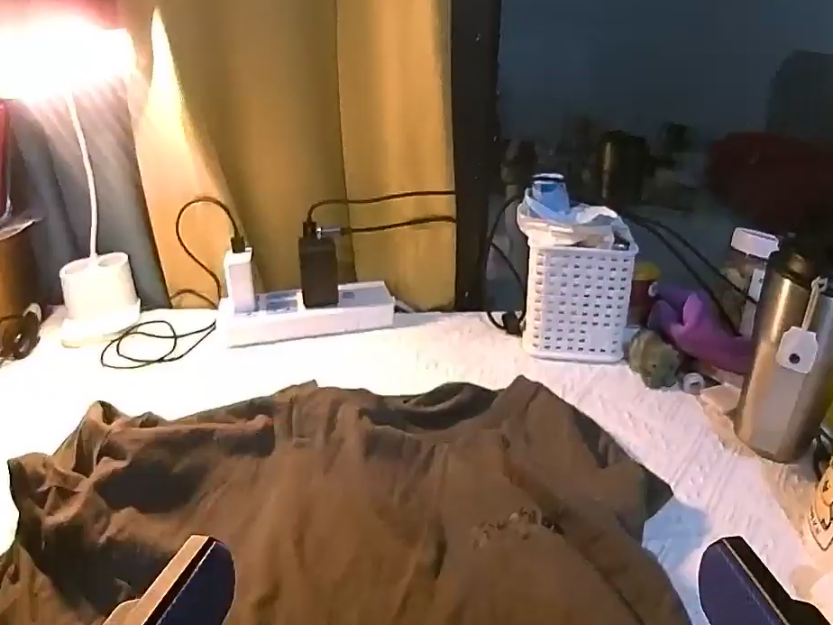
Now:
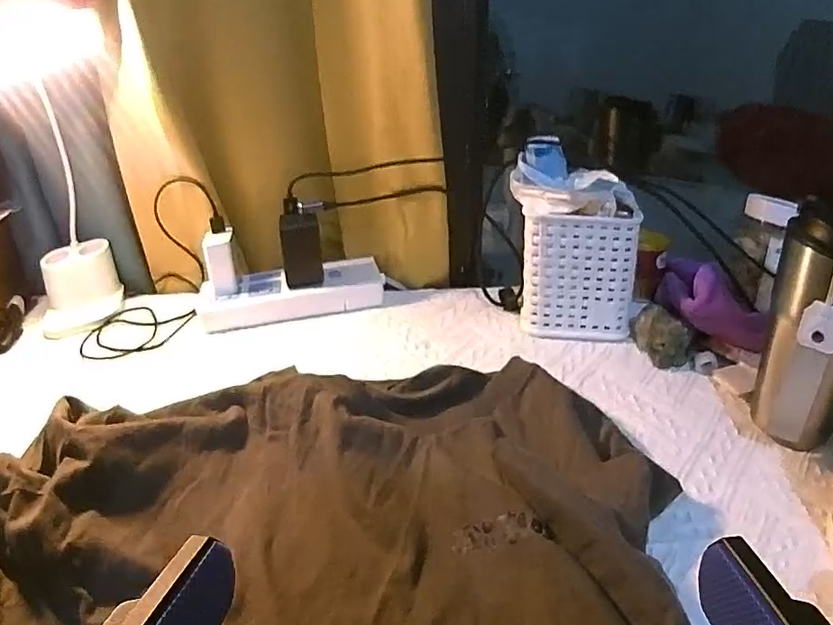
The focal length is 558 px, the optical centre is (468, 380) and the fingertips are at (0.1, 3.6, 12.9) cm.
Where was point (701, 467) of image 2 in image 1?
[690, 475]
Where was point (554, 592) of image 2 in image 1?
[564, 580]
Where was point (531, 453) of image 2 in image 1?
[539, 460]
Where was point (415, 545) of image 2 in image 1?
[436, 540]
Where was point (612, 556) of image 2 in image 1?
[615, 550]
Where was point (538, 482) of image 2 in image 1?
[547, 484]
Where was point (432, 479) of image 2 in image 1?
[449, 482]
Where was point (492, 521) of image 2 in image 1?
[505, 519]
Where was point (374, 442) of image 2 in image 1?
[395, 449]
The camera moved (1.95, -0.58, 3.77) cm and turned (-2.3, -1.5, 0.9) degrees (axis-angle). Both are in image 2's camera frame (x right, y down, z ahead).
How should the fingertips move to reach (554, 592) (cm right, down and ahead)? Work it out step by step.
Same point in image 1: (564, 580)
Lens distortion: small
Corrected for the turn = (564, 580) rotated by (2.3, 1.5, -0.9) degrees = (581, 554)
Disparity in y = 554 - 592 = -38 px
Pixels from centre = 554 - 380 = 174 px
Depth = (focal length × move down - pixels from centre × move ahead) / disparity = (558 × (-0.58) - 174 × 3.77) / (-38) = (-323.64 - 655.98) / (-38) = -979.62 / (-38) = 25.8 cm
Right of the camera ≈ 4.3 cm
Down from the camera ≈ 10.4 cm
Offset = (right, down, depth) - fingertips = (4.3, 10.4, 25.8) - (0.1, 3.6, 12.9) = (4.2, 6.8, 12.9) cm
If I closed now, would that point be between the fingertips? no
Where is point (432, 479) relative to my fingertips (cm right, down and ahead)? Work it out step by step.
Same point in image 1: (449, 482)
Lens distortion: small
Corrected for the turn = (449, 482) rotated by (2.3, 1.5, -0.9) degrees = (465, 459)
Disparity in x = 465 - 432 = 33 px
Pixels from centre = 465 - 468 = -3 px
Depth = (focal length × move right - pixels from centre × move ahead) / disparity = (558 × 1.95 - (-3) × 3.77) / 33 = (1088.1 - (-11.31)) / 33 = 1099.41 / 33 = 33.3 cm
Right of the camera = (x - centre x) × depth / focal length = (432 - 468) × 33.3 / 558 = -2.1 cm
Down from the camera = (y - centre y) × depth / focal length = (479 - 380) × 33.3 / 558 = 5.9 cm
Offset = (right, down, depth) - fingertips = (-2.1, 5.9, 33.3) - (0.1, 3.6, 12.9) = (-2.2, 2.3, 20.4) cm
If I closed now, would that point be between the fingertips? no
